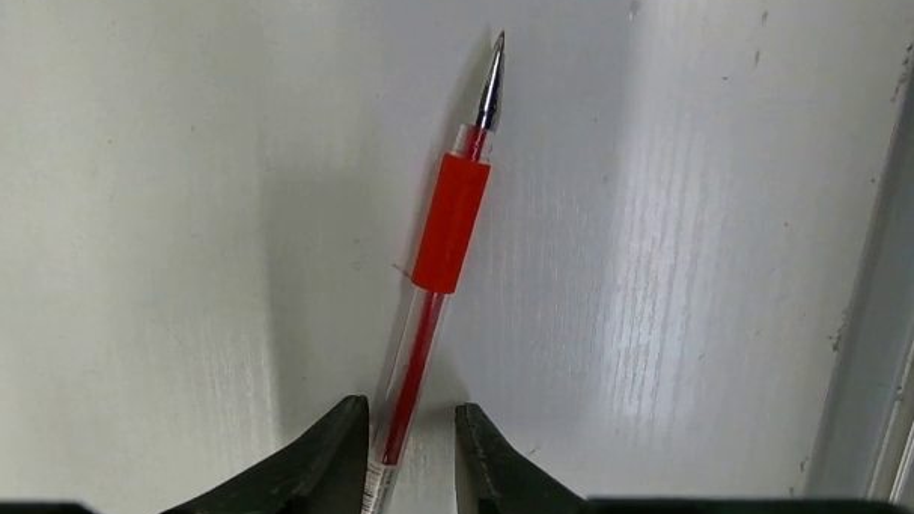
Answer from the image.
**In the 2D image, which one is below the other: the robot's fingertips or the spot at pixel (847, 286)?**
the robot's fingertips

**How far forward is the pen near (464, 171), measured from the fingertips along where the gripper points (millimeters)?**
approx. 27 mm

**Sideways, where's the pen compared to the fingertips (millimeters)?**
right: 13 mm

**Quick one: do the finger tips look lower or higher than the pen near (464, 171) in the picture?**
lower

